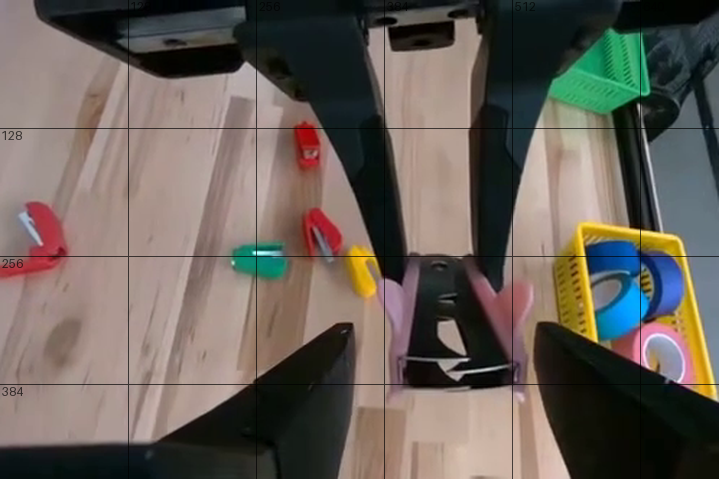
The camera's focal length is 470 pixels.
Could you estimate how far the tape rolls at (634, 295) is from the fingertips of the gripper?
The tape rolls at (634, 295) is 31.6 cm away.
